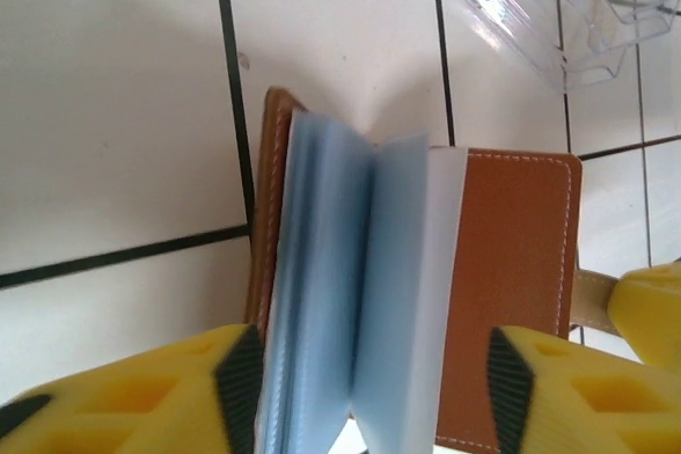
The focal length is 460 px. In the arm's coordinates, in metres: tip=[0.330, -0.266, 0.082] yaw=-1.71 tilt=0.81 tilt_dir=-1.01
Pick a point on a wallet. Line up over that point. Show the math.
Wallet: at (359, 313)
Going straight down, the gripper lands at: (277, 304)
Offset right in the picture ~ 0.033 m
Offset up in the picture ~ -0.009 m
Picture right, in the arm's axes = (cos(yaw), sin(yaw)) = (cos(-1.71), sin(-1.71)) = (-0.139, -0.990)
Picture up, in the arm's axes = (-sin(yaw), cos(yaw)) = (0.990, -0.139)
Move = offset right * picture right + offset up * picture up = 0.033 * (-0.139, -0.990) + (-0.009) * (0.990, -0.139) = (-0.013, -0.031) m
Goal = tip + move = (0.330, -0.266) + (-0.013, -0.031) = (0.317, -0.297) m
Distance to move = sqrt((-0.013)**2 + (-0.031)**2) = 0.034 m
Lined up before moving (within 0.02 m)? 0.034 >= 0.02, so no
